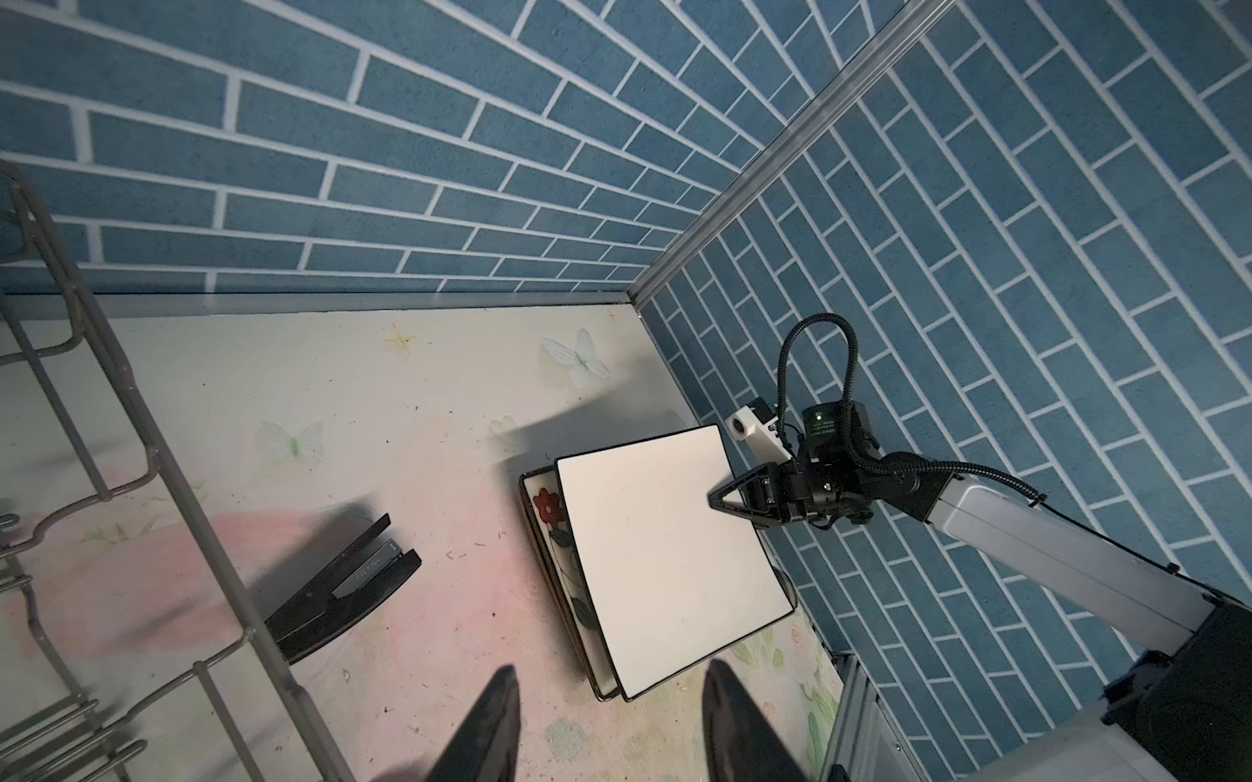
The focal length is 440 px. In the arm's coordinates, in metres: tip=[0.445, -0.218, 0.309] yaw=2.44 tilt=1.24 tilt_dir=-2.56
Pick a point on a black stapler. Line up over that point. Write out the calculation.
Black stapler: pixel (345, 595)
Spot straight below the gripper: (312, 749)
Error right in the image ~ -0.014 m (as if seen from straight overhead; perspective puts the point's pixel right of the landing spot)
Error up in the image ~ 0.080 m
Image right, in the arm's axes = (cos(yaw), sin(yaw)) = (cos(2.44), sin(2.44)) = (-0.764, 0.645)
Image up, in the arm's axes = (-sin(yaw), cos(yaw)) = (-0.645, -0.764)
Move = error right * image right + error up * image up = -0.014 * (-0.764, 0.645) + 0.080 * (-0.645, -0.764) = (-0.041, -0.070) m
Goal = tip + move = (0.445, -0.218) + (-0.041, -0.070) = (0.404, -0.288) m
Length of the move = sqrt((-0.041)**2 + (-0.070)**2) = 0.081 m
Lined up already (within 0.02 m)? 0.081 >= 0.02, so no
